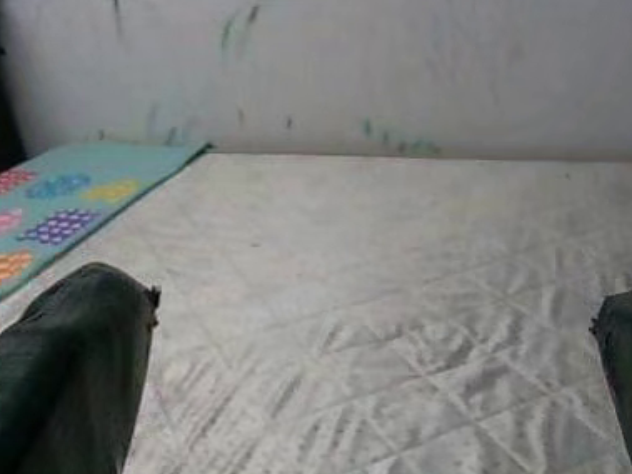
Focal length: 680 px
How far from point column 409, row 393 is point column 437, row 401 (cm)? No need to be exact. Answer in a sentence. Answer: As the crow flies, point column 437, row 401 to point column 409, row 393 is 3 cm.
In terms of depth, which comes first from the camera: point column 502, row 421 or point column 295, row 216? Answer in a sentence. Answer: Measured from the camera, the closer of point column 502, row 421 and point column 295, row 216 is point column 502, row 421.
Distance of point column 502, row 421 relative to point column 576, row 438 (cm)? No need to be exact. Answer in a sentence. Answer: Point column 502, row 421 lies at a distance from point column 576, row 438 of about 7 cm.
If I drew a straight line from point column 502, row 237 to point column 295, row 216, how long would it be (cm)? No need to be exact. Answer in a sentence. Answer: The real-world distance between point column 502, row 237 and point column 295, row 216 is approximately 37 cm.
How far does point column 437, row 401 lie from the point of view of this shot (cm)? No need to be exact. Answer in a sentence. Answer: In this image, the depth of point column 437, row 401 is roughly 75 cm.
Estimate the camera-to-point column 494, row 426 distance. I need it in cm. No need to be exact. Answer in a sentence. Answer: The z-distance from the camera to point column 494, row 426 is 71 cm.
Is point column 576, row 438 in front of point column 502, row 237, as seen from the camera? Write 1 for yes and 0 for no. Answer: 1
